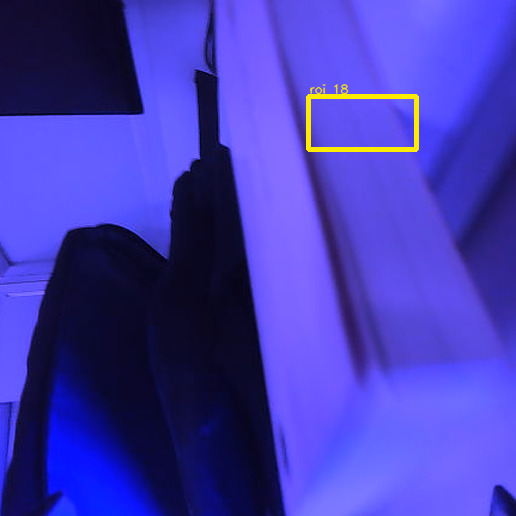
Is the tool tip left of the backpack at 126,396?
No.

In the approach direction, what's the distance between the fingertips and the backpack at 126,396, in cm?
27.1

